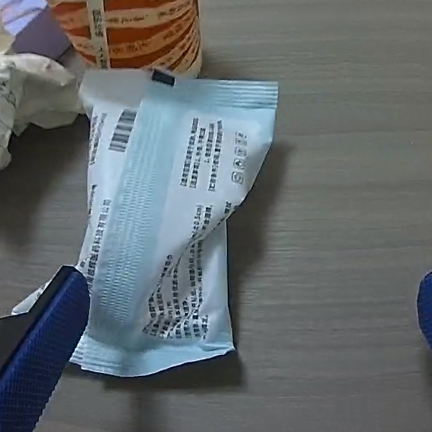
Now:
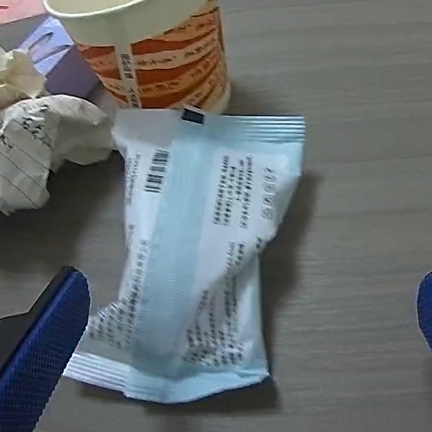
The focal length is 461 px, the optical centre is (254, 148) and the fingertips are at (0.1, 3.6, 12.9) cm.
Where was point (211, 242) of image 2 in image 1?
[177, 204]
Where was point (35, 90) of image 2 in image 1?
[2, 48]
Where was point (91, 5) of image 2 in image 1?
out of view
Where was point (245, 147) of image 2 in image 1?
[216, 111]
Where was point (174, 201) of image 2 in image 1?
[140, 161]
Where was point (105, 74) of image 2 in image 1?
[75, 32]
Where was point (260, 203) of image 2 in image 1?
[230, 166]
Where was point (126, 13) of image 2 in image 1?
out of view
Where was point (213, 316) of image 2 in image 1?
[176, 284]
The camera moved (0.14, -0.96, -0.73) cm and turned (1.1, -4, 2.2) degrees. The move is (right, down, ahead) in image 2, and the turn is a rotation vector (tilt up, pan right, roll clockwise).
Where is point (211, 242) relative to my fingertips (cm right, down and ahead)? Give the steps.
In image 1: (177, 204)
Lens distortion: small
With the camera's turn undone = (177, 204) rotated by (-1.1, 4, -2.2) degrees = (212, 215)
Disparity in y = 215 - 242 = -27 px
Pixels from centre = 215 - 148 = 67 px
Depth = (focal length * move down - pixels from centre * move ahead) / disparity = (461 * (-0.96) - 67 * (-0.73)) / (-27) = (-442.56 - (-48.91)) / (-27) = -393.65 / (-27) = 14.6 cm
Right of the camera = (x - centre x) * depth / focal length = (211 - 254) * 14.6 / 461 = -1.4 cm
Down from the camera = (y - centre y) * depth / focal length = (242 - 148) * 14.6 / 461 = 3.0 cm
From the fingertips = (right, down, depth) - fingertips = (-1.4, 3.0, 14.6) - (0.1, 3.6, 12.9) = (-1.5, -0.6, 1.7) cm
If I closed now, would that point be between the fingertips? no
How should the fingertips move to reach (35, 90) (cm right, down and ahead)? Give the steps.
In image 1: (2, 48)
Lens distortion: too large to triangulate
Depth by eye ≈ 19.0 cm
Right of the camera ≈ -9.9 cm
Down from the camera ≈ -2.6 cm
From the fingertips = (right, down, depth) - fingertips = (-9.9, -2.6, 19.0) - (0.1, 3.6, 12.9) = (-10.0, -6.2, 6.1) cm
If I closed now, would that point be between the fingertips? no
